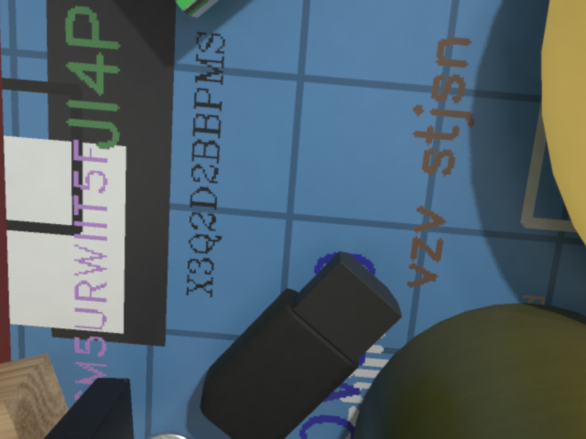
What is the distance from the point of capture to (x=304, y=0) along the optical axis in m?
0.149

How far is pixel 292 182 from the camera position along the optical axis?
159 millimetres

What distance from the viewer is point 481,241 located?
0.161m

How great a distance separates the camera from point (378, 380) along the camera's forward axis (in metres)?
0.168

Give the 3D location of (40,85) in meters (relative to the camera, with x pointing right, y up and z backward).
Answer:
(-0.060, 0.032, -0.156)

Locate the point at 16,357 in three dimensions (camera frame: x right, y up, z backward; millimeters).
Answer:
(-73, -37, -175)

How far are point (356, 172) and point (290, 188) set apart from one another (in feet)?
0.055

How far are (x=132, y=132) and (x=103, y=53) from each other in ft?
0.063

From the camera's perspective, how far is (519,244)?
16.1cm

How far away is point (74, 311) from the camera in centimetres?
17.1

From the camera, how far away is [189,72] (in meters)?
0.154

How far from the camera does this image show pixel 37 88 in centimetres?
15.7

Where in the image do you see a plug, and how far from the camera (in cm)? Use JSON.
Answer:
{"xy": [298, 351], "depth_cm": 15.3}

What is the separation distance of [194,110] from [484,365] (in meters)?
0.089

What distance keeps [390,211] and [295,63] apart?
0.043 meters
